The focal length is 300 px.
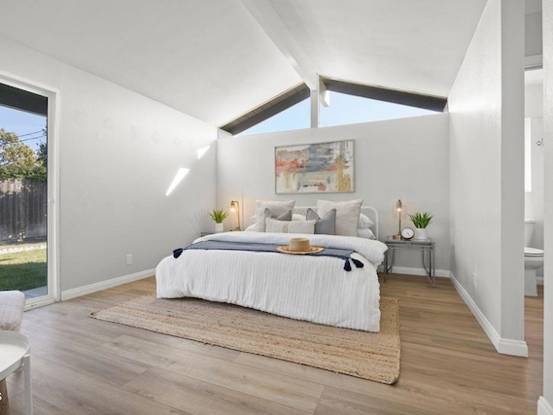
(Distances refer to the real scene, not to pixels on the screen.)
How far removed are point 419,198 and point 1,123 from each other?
4930 millimetres

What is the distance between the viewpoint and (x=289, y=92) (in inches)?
208

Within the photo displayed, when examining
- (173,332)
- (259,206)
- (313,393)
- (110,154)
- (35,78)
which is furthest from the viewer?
(259,206)

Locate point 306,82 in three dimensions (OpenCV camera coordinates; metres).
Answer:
(0.46, -1.92, 4.56)

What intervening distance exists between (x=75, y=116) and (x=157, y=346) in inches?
106

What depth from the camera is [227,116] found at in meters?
5.42

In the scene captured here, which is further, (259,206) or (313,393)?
(259,206)

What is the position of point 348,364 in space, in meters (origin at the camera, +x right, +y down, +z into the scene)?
(0.44, 0.97, 1.84)

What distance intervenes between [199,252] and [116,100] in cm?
231

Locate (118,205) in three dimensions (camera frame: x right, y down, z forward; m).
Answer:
(-2.02, -0.03, 3.74)

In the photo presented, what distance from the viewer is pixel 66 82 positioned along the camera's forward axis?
3.17m

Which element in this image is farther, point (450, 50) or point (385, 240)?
point (385, 240)

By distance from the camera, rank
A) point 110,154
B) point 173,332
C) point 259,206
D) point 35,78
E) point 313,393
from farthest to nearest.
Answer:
point 259,206 → point 110,154 → point 35,78 → point 173,332 → point 313,393

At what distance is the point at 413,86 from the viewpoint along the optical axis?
169 inches

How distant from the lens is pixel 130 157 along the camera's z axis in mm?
3903

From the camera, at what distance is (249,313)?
107 inches

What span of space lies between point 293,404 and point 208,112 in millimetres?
4589

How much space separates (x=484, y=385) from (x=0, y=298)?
9.20 ft

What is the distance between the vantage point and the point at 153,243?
14.0ft

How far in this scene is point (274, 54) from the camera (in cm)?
422

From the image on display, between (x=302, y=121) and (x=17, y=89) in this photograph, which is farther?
(x=302, y=121)

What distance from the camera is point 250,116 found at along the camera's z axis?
5577 millimetres

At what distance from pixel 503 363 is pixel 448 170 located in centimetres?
284
